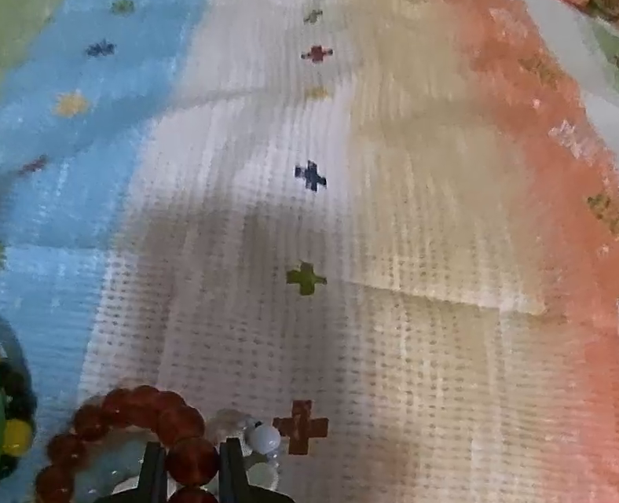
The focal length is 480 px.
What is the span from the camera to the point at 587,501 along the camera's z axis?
16.3 centimetres

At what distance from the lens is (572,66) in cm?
37.2

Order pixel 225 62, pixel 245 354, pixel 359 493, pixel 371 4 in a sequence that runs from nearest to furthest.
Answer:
pixel 359 493 → pixel 245 354 → pixel 225 62 → pixel 371 4

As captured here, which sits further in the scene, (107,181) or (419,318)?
(107,181)

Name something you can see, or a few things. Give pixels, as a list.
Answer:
- red bead bracelet (123,415)

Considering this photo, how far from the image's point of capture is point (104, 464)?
0.465 ft

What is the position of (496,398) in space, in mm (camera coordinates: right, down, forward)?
(78, 55, 180)

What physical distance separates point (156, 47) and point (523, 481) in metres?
0.31

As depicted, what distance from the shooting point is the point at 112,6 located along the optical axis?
318 mm

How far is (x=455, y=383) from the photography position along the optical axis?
0.18 m

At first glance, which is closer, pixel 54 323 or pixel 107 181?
pixel 54 323

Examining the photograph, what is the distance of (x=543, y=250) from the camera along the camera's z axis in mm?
231

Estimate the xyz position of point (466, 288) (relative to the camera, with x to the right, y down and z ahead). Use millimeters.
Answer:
(70, 14, 207)

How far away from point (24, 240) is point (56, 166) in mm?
47

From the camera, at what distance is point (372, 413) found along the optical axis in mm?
168

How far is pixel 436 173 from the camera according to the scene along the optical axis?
24.6 centimetres

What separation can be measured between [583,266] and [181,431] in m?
0.22

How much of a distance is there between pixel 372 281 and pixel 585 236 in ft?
0.47
